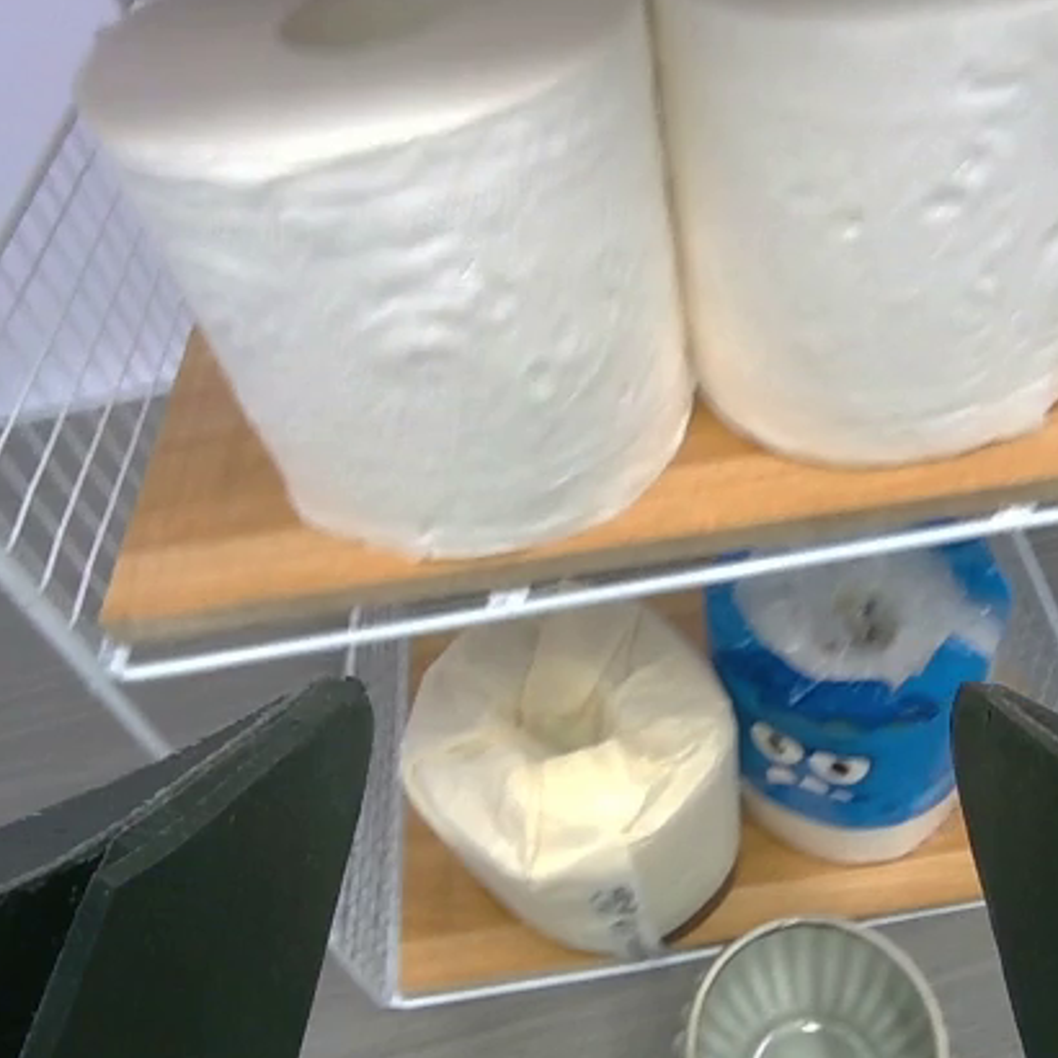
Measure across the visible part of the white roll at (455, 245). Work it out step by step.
True size ≈ 9.5 cm
Edge pixels: (177, 278), (667, 221)
Size in pixels = sqrt((667 - 177)^2 + (278 - 221)^2) = 493 px
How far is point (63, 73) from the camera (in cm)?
56.9
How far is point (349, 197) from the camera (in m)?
0.166
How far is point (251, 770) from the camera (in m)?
0.110
